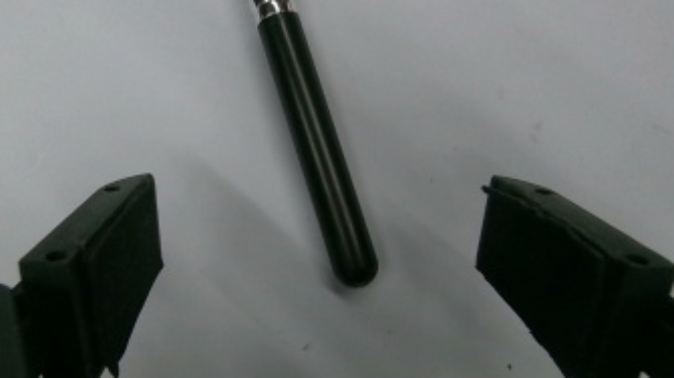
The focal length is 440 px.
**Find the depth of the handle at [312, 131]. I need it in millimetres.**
113 mm.

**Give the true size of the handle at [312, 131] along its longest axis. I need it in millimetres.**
73 mm.

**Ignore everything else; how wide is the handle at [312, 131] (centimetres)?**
1.1 cm.

